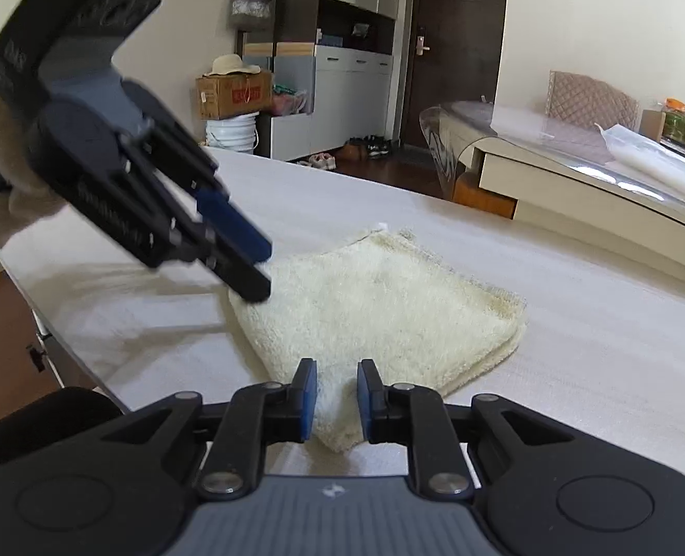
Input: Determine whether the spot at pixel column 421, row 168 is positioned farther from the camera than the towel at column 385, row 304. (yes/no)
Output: Yes.
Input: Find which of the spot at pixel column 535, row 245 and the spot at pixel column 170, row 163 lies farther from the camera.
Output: spot at pixel column 535, row 245
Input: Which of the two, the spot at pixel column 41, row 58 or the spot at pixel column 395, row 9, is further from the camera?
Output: spot at pixel column 395, row 9
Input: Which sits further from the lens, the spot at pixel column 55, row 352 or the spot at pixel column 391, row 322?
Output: spot at pixel column 55, row 352
